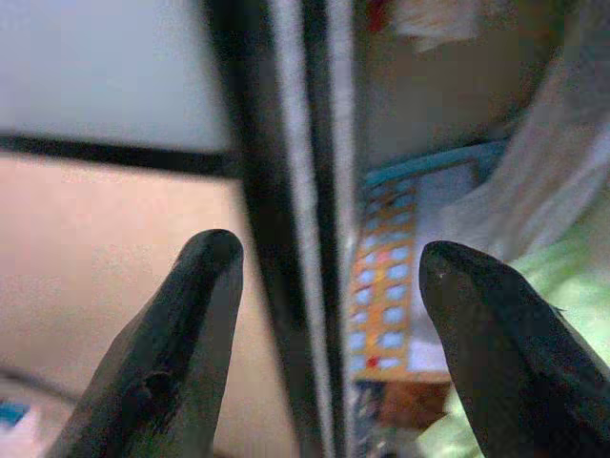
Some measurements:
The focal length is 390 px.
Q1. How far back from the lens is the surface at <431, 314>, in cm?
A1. About 10 cm.

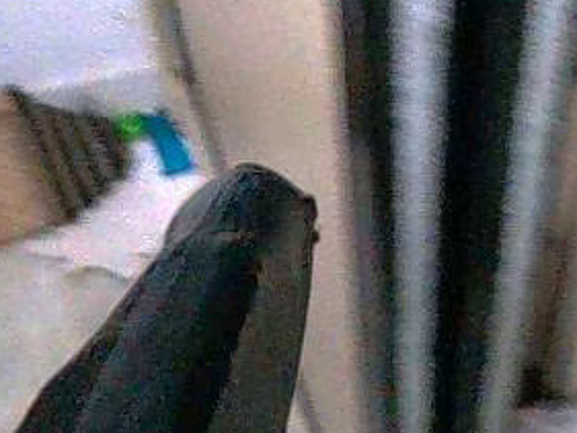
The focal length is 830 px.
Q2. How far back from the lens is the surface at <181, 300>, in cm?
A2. About 7 cm.

